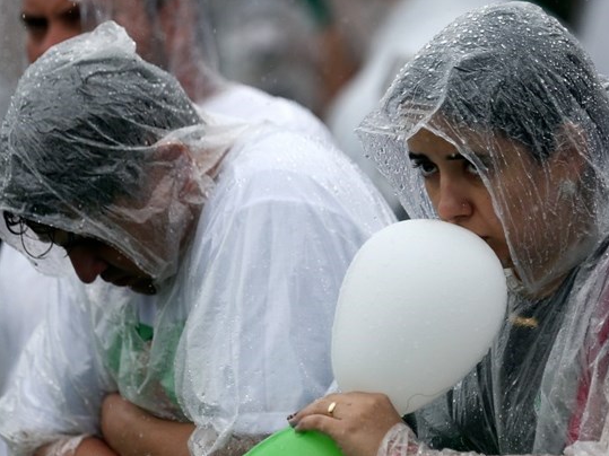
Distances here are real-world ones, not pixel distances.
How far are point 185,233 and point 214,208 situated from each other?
4.7 inches

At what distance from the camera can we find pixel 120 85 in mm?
5750

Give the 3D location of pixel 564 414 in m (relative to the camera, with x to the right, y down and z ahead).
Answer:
(0.35, 0.25, 4.53)

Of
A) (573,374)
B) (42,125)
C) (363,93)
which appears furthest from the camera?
(363,93)

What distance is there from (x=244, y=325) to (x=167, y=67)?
94.7 inches

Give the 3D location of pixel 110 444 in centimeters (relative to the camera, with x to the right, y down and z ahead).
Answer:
(-37, 41, 635)

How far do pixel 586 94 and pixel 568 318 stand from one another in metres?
0.33

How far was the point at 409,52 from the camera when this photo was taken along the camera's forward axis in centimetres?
973

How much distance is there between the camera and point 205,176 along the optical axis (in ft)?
19.4

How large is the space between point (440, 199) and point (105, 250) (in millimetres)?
1255

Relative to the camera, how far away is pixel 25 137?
5.63 meters

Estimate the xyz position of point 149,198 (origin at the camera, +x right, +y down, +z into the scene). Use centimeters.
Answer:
(-27, -5, 575)

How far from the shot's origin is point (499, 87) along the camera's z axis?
4.54 meters

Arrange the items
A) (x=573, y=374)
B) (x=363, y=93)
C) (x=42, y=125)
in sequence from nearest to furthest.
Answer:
(x=573, y=374) → (x=42, y=125) → (x=363, y=93)

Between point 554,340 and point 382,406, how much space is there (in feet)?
1.09

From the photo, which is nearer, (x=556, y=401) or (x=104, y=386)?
(x=556, y=401)

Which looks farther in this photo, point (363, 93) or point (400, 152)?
point (363, 93)

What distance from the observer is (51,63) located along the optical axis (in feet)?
19.1

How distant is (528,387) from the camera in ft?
15.7

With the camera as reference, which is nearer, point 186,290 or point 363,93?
point 186,290

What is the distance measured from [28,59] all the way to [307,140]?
1.88 m

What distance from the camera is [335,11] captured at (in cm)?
1188

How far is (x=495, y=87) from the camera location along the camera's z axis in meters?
4.54
